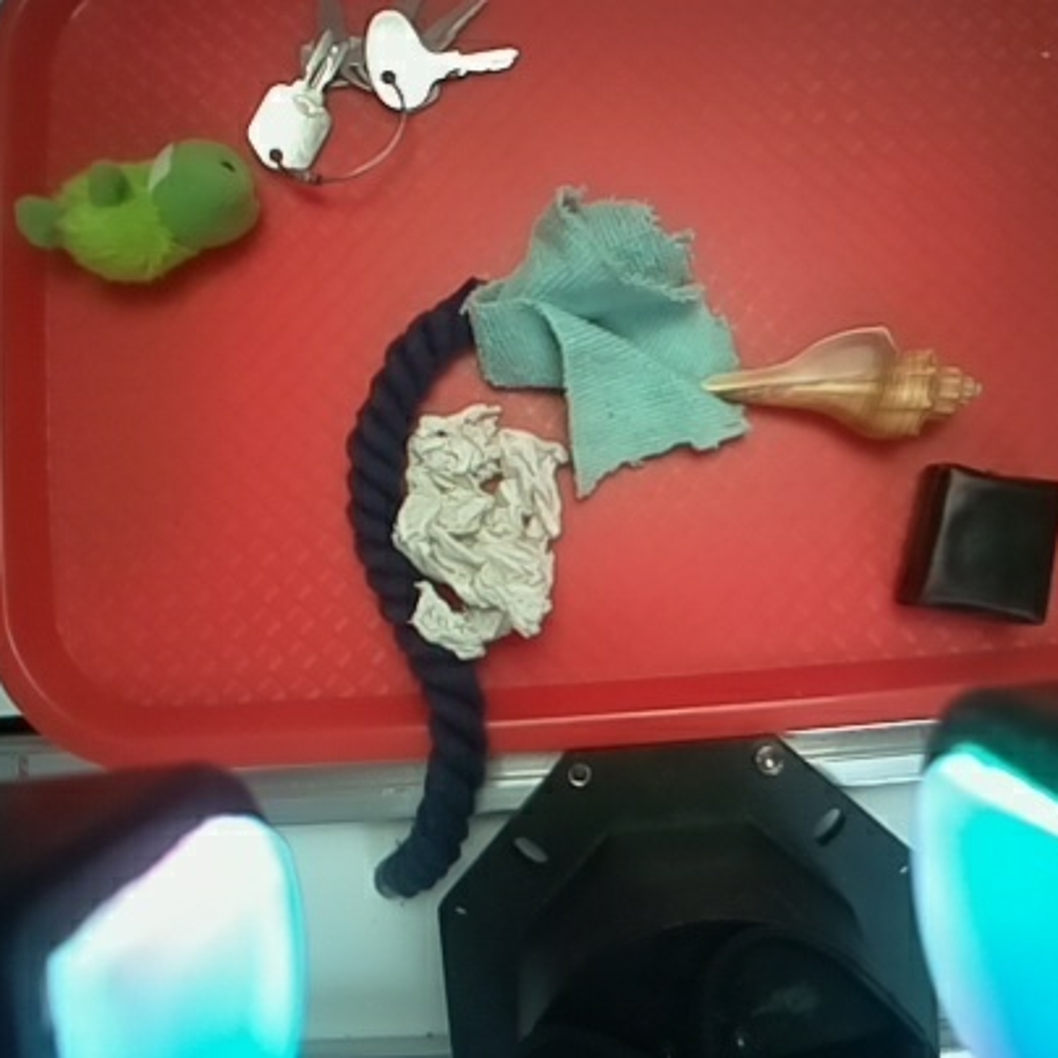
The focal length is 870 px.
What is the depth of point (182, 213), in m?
0.257
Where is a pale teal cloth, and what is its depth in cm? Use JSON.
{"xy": [601, 339], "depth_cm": 25.9}
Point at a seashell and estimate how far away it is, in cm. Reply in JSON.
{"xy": [855, 383], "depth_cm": 26.8}
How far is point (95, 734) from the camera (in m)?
0.267
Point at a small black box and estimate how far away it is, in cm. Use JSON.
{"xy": [985, 543], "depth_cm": 26.5}
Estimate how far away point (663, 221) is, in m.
0.288
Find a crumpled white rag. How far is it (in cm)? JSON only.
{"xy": [480, 527], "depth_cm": 26.6}
